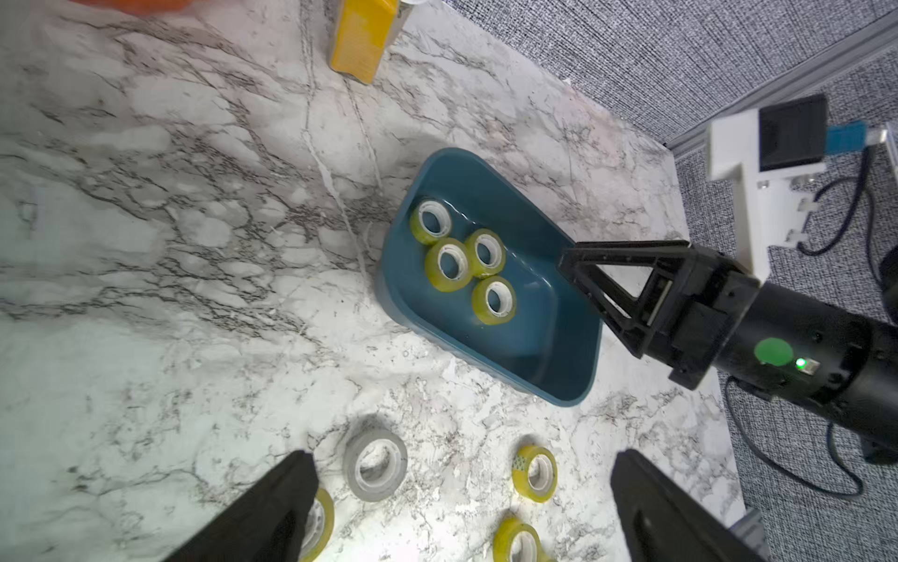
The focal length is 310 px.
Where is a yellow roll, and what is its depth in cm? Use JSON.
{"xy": [538, 488], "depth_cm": 31.8}
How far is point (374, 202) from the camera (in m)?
0.296
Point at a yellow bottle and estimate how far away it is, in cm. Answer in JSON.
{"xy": [363, 22], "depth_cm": 25.6}
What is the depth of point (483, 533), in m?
0.288
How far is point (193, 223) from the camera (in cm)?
21.8
